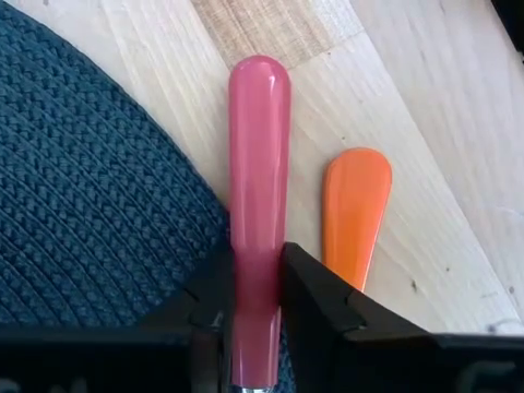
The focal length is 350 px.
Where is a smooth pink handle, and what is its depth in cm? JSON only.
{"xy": [259, 81], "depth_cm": 9.2}
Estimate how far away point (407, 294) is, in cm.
11.8
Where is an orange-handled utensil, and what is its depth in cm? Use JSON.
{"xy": [359, 173], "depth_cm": 10.9}
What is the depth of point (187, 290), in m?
0.074
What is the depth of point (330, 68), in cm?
11.6
